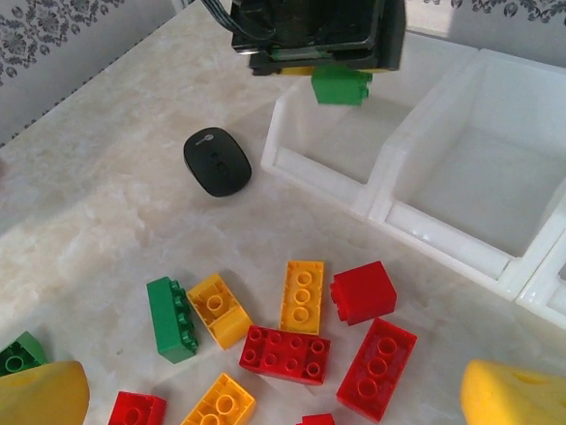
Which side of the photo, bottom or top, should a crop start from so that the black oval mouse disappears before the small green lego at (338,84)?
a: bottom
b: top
a
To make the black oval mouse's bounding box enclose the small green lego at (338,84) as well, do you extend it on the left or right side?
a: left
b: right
b
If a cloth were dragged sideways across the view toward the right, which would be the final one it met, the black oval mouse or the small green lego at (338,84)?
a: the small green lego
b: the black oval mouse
a
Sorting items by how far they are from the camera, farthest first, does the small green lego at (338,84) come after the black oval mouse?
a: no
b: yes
b
